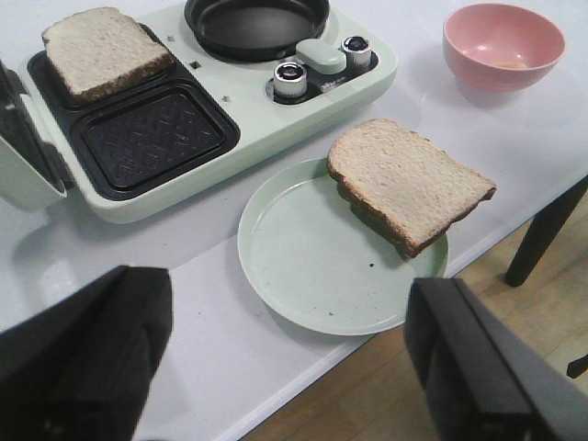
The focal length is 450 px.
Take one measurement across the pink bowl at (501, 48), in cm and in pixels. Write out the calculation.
True size ≈ 13.1 cm
Edge pixels: (444, 47), (564, 47)
Apparent size = 564 − 444 = 120 px
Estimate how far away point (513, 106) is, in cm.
53.0
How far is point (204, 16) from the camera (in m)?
0.538
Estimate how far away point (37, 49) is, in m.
0.601
